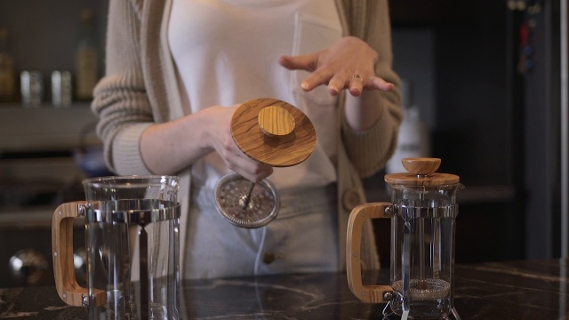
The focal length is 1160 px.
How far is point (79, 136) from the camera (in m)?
3.092
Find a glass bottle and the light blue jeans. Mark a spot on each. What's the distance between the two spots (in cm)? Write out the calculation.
Glass bottle: at (86, 58), depth ~ 307.3 cm
Light blue jeans: at (268, 242), depth ~ 173.8 cm
Gap in the image plane ~ 63.8 cm
Depth gap = 307.3 - 173.8 = 133.5 cm
Straight-line distance = sqrt(gap in the image plane**2 + depth gap**2) = sqrt(63.8**2 + 133.5**2) = 148.0 cm
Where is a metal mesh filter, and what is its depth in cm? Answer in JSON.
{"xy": [238, 201], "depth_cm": 168.4}
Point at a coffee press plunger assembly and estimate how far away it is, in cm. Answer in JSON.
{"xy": [267, 147], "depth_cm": 142.2}
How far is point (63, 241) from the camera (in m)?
1.416
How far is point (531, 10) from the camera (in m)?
2.973
